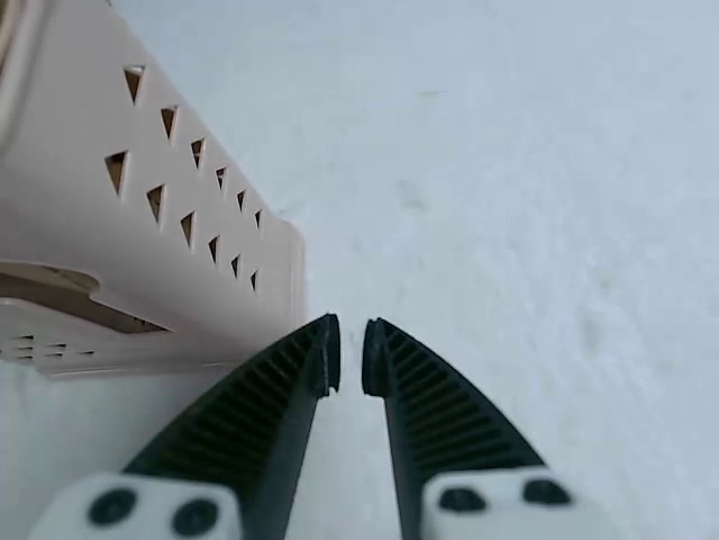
[INFO] estimated 3D distance, the basket seen at (135, 258) to pixel (124, 176) (millimetres): 22
[INFO] the basket seen at (135, 258) depth (millimetres): 134
[INFO] pixel (469, 98) distance from viewpoint (millimetres): 268
[INFO] camera-to-pixel (393, 48) distance (millimetres): 295
[INFO] depth reading for pixel (6, 475) (millimetres): 248
